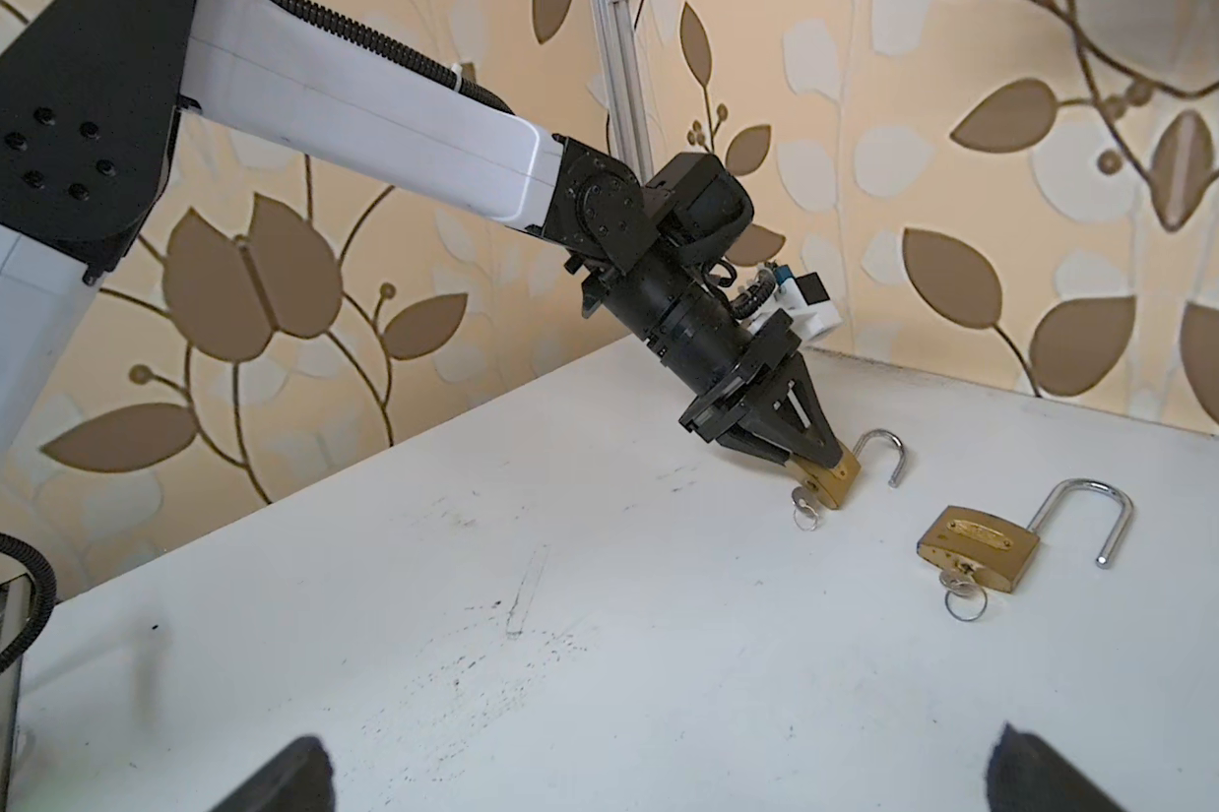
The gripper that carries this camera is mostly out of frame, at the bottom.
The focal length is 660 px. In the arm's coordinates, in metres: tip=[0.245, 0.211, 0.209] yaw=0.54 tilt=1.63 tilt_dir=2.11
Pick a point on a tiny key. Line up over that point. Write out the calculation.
Tiny key: pixel (803, 505)
Going straight down, the gripper lands: below the picture
Offset right in the picture: about 0.081 m
Offset up in the picture: about 0.348 m
Picture right, in the arm's axes = (cos(yaw), sin(yaw)) = (cos(0.54), sin(0.54)) = (0.858, 0.514)
Picture up, in the arm's axes = (-sin(yaw), cos(yaw)) = (-0.514, 0.858)
Move = offset right * picture right + offset up * picture up = 0.081 * (0.858, 0.514) + 0.348 * (-0.514, 0.858) = (-0.109, 0.340) m
Goal = tip + move = (0.245, 0.211) + (-0.109, 0.340) = (0.136, 0.551) m
Length of the move = sqrt((-0.109)^2 + 0.340^2) = 0.357 m
Already lined up (within 0.02 m)? 0.357 >= 0.02, so no
